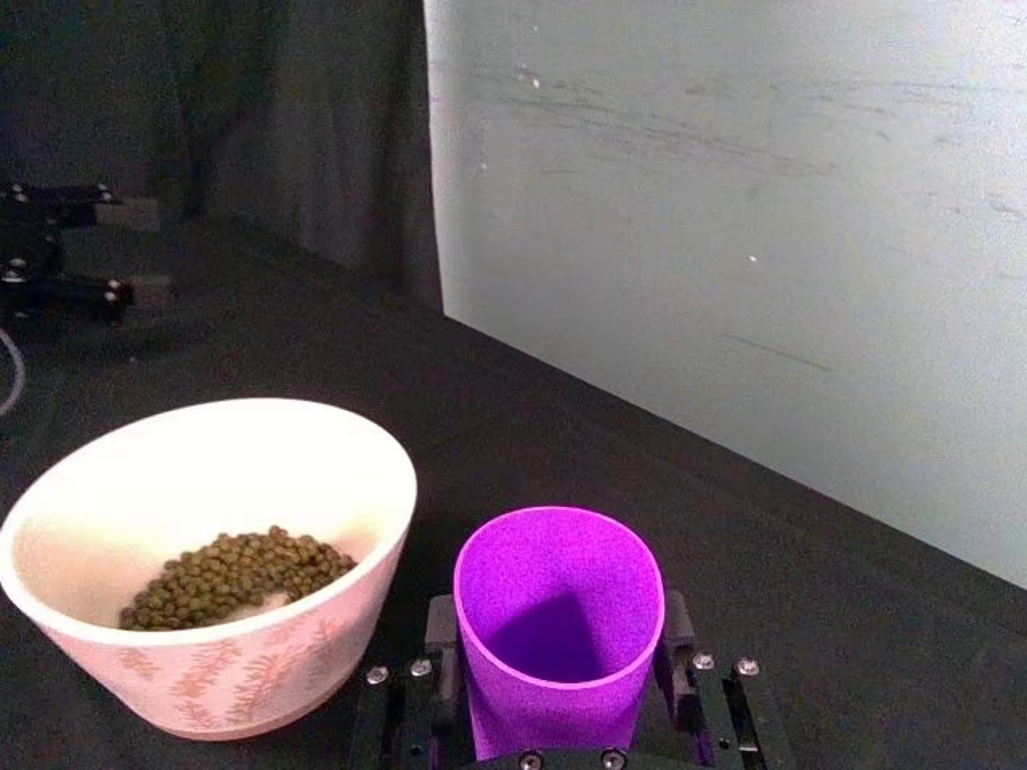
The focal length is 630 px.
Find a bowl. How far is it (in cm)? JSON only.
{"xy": [98, 640], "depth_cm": 16.8}
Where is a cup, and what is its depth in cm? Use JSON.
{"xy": [559, 618], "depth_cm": 17.4}
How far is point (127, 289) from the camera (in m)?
0.33
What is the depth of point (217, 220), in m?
0.80
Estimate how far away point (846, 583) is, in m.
0.33
